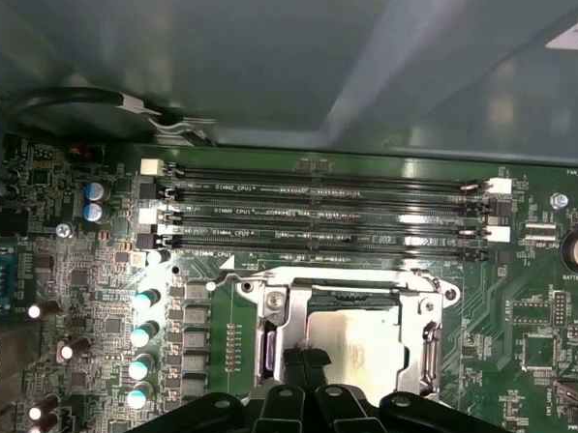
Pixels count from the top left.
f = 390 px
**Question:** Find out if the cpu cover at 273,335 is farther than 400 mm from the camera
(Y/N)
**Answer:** N

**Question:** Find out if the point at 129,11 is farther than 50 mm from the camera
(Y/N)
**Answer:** Y

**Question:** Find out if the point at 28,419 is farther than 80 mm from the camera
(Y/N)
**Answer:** Y

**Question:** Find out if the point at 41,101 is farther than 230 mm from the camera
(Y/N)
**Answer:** N

